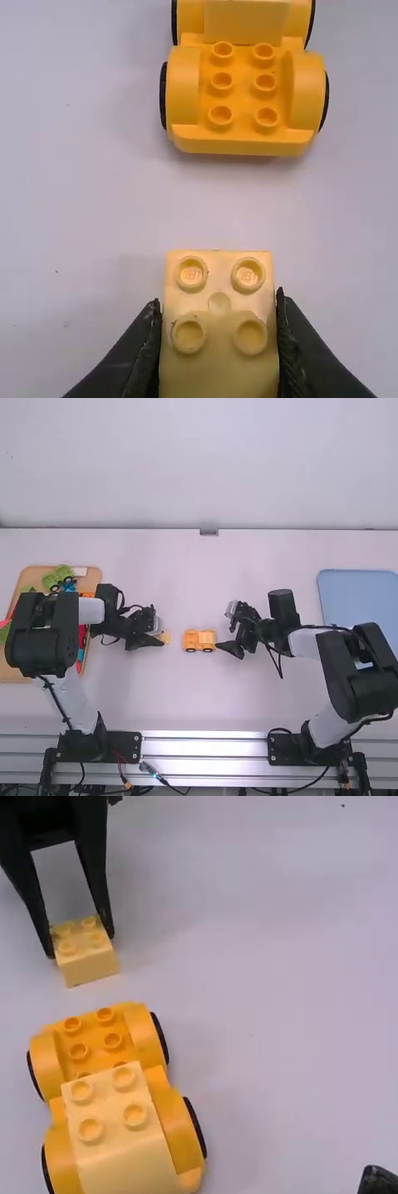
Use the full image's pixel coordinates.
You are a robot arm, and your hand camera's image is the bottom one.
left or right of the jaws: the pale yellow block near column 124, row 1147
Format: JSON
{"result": "left"}
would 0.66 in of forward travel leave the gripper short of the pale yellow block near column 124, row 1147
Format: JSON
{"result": true}
